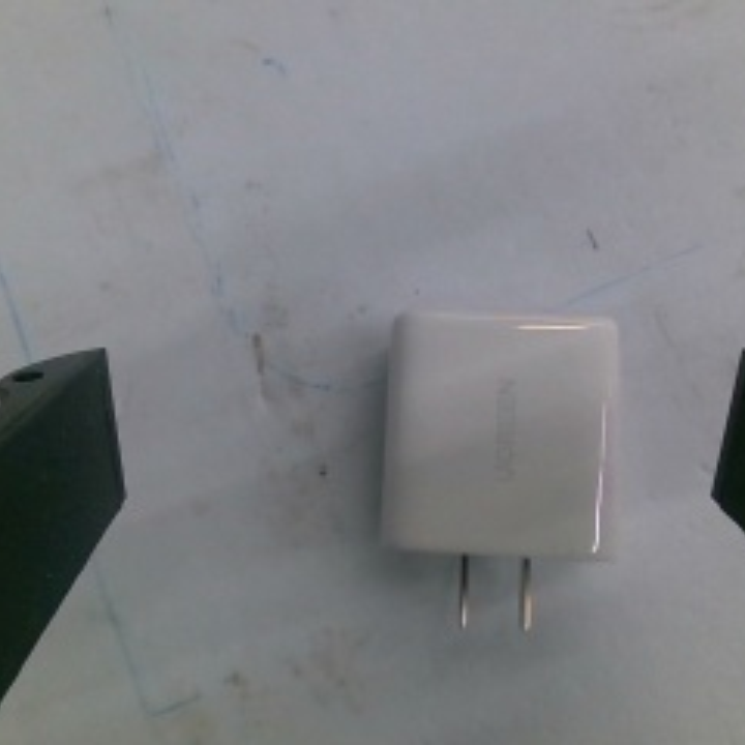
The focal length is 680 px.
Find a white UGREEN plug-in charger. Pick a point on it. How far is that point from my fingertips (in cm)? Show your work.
Where the fingertips would meet: pixel (414, 417), depth ≈ 11.4 cm
White UGREEN plug-in charger: pixel (501, 420), depth ≈ 13.3 cm
Forward = object depth - fingertip depth = 13.3 - 11.4 = 1.9 cm
Right of the fingertips ≈ 1.9 cm
Down from the fingertips ≈ 0.2 cm
Straight-line distance = √(forward² + right² + down²) = √(1.9² + 1.9² + 0.2²) = 2.7 cm
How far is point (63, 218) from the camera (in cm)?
18.1
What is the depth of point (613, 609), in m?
0.151
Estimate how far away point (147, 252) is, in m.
0.177
